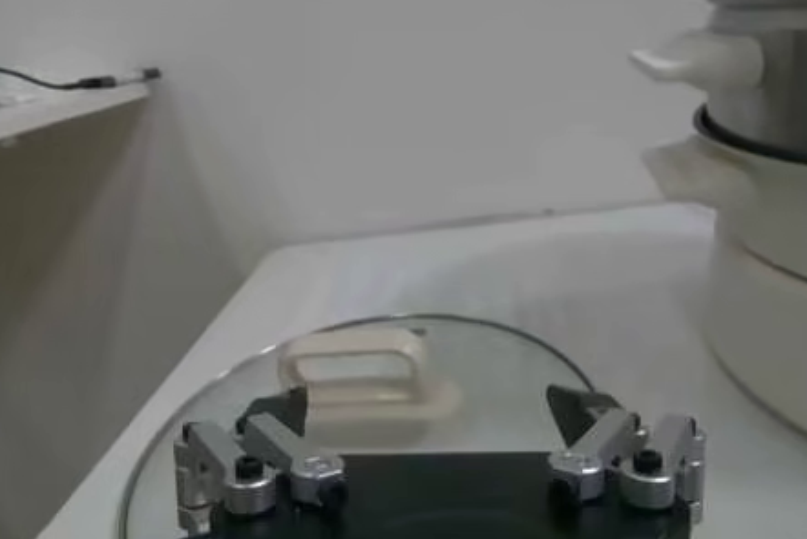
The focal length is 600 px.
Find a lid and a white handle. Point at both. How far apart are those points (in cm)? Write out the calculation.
Lid: at (492, 368), depth ≈ 40.4 cm
White handle: at (698, 176), depth ≈ 30.5 cm
Gap in the image plane ≈ 14.7 cm
Depth gap = 40.4 - 30.5 = 9.9 cm
Distance = sqrt(gap in the image plane^2 + depth gap^2) = sqrt(14.7^2 + 9.9^2) = 17.7 cm
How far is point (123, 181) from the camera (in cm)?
70.3
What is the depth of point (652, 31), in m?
0.585
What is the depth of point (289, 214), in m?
0.698
